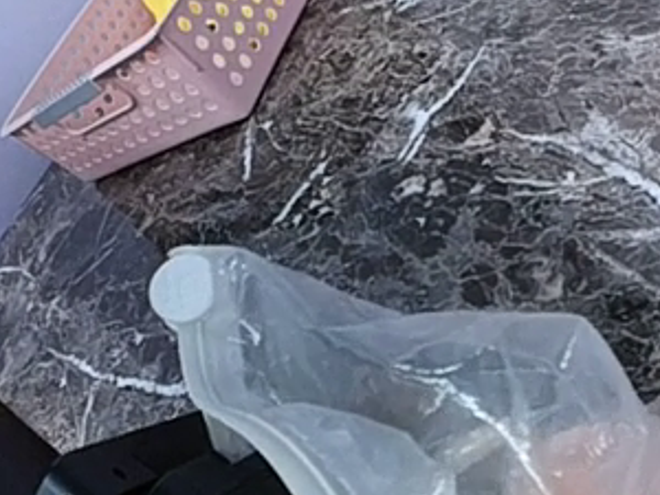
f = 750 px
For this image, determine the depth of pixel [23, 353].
It's roughly 19.0 in from the lens.
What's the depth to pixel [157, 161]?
About 19.9 in from the camera.
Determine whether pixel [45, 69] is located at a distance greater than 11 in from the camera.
yes
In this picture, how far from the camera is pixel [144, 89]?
I'd estimate 17.3 in.
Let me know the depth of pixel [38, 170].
28.7 in from the camera.
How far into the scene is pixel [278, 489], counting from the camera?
5.1 in, roughly.
